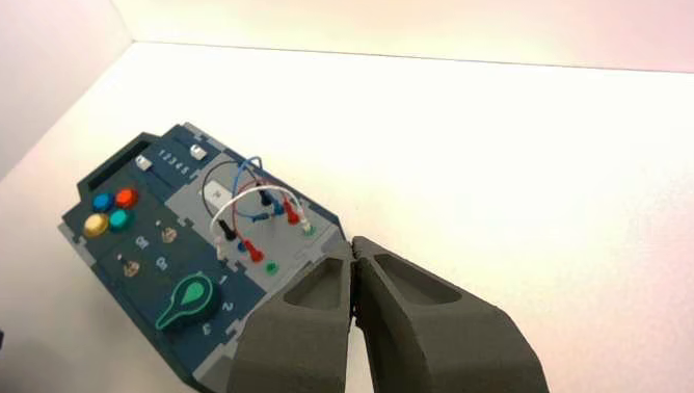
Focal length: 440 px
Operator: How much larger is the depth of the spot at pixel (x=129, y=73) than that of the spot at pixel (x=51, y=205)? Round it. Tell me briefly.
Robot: Something like 18 centimeters.
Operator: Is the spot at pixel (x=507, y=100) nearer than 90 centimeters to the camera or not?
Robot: yes
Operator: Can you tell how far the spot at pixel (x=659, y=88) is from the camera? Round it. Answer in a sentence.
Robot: That's 59 centimeters.
